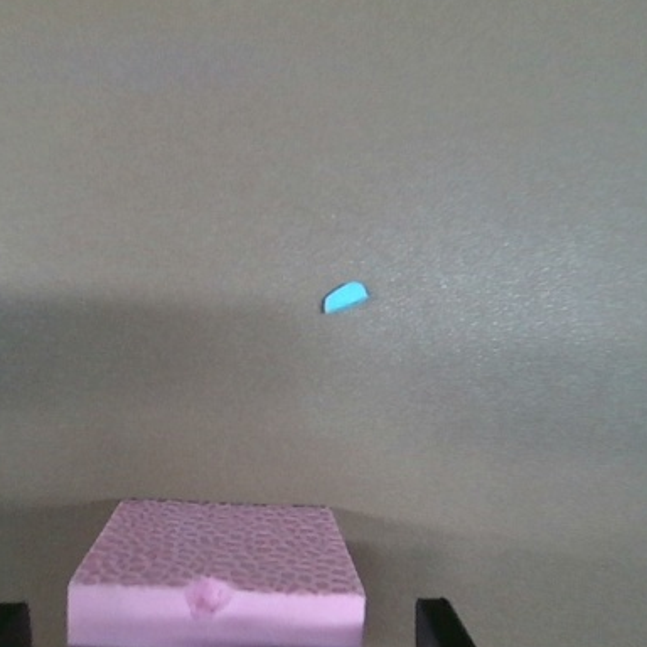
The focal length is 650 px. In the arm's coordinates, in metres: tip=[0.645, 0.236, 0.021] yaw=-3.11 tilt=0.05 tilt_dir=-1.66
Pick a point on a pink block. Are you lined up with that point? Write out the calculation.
Pink block: at (219, 639)
Going straight down, the gripper lands at: (225, 609)
Offset right in the image ≈ 0.000 m
Offset up in the image ≈ 0.009 m, after correcting for the viewing angle (in raw pixels, the point is below the landing spot)
Image right, in the arm's axes = (cos(yaw), sin(yaw)) = (cos(-3.11), sin(-3.11)) = (-1.000, -0.032)
Image up, in the arm's axes = (-sin(yaw), cos(yaw)) = (0.032, -1.000)
Move = offset right × image right + offset up × image up = 0.000 × (-1.000, -0.032) + 0.009 × (0.032, -1.000) = (0.000, -0.009) m
New position = tip + move = (0.645, 0.236) + (0.000, -0.009) = (0.645, 0.227) m
Length of the move = √(0.000² + (-0.009)²) = 0.009 m
Lined up (within 0.02 m)? 0.009 < 0.02, so yes
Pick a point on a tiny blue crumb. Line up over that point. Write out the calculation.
Tiny blue crumb: at (344, 297)
Going straight down, the gripper lands at: (225, 609)
Offset right in the image ≈ 0.033 m
Offset up in the image ≈ 0.079 m
Image right, in the arm's axes = (cos(yaw), sin(yaw)) = (cos(-3.11), sin(-3.11)) = (-1.000, -0.032)
Image up, in the arm's axes = (-sin(yaw), cos(yaw)) = (0.032, -1.000)
Move = offset right × image right + offset up × image up = 0.033 × (-1.000, -0.032) + 0.079 × (0.032, -1.000) = (-0.030, -0.080) m
New position = tip + move = (0.645, 0.236) + (-0.030, -0.080) = (0.615, 0.156) m
Length of the move = √((-0.030)² + (-0.080)²) = 0.085 m
Lined up before moving (within 0.02 m)? 0.085 ≥ 0.02, so no
